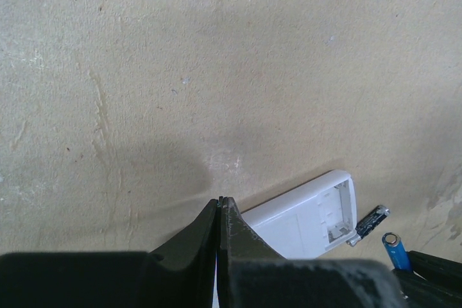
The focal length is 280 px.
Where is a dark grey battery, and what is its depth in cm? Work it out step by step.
Position in the image: (371, 221)
Endpoints: (347, 242), (386, 208)
Size in the image = sqrt((386 - 347)^2 + (242 - 208)^2) = 52 px
Actual size: about 4.2 cm
Distance = focal length * actual size / size in the image = 280 * 4.2 / 52 = 22.6 cm
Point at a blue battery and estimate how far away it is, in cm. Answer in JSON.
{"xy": [392, 243], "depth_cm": 16.6}
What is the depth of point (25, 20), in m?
0.111
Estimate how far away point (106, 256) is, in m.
0.034
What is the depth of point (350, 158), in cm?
20.0
